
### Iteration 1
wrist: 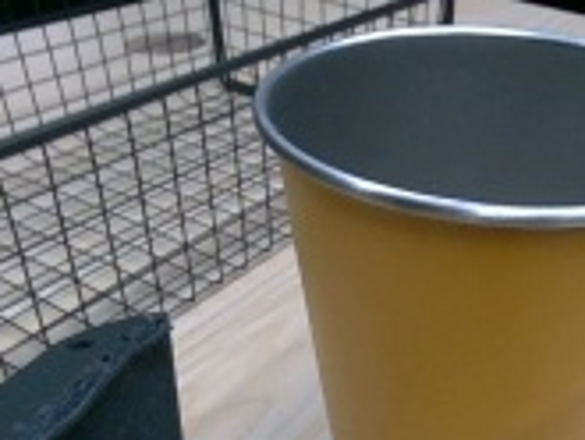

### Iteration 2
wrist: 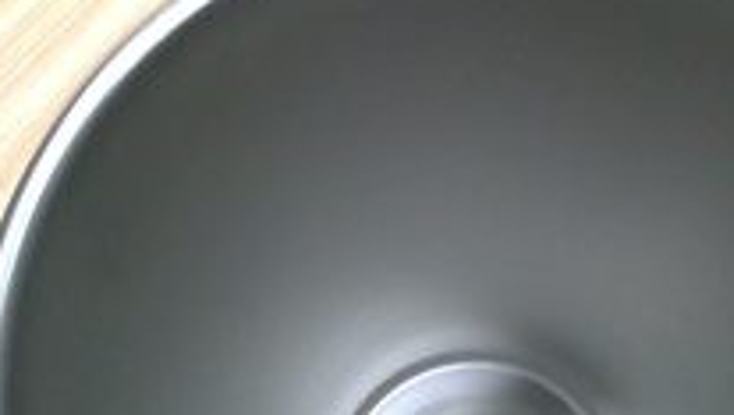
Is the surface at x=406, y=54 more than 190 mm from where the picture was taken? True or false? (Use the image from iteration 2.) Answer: False.
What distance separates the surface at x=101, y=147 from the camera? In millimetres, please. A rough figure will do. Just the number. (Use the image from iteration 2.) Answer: 64
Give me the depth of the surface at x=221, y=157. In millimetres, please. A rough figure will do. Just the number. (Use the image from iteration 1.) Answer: 385
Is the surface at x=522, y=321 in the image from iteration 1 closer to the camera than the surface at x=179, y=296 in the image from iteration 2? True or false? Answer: False.
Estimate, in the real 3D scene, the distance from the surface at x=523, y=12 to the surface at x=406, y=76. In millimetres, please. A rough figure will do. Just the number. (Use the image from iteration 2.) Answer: 15
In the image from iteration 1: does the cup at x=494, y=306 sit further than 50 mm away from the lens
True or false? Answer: True.
